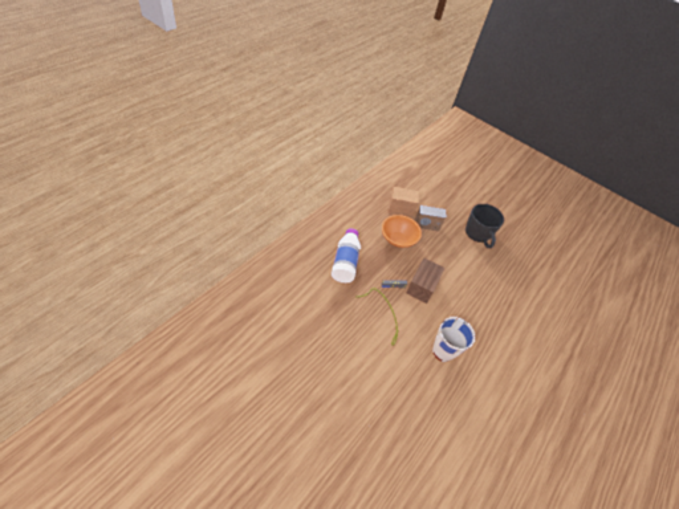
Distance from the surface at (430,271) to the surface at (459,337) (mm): 161
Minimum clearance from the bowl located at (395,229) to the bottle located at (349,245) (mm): 57
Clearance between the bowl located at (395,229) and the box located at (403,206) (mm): 34
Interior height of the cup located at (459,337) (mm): 82
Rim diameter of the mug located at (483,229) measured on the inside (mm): 77
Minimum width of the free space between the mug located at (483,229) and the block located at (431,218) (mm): 62
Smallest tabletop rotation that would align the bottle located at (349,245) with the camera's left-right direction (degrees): 80
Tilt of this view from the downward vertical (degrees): 38
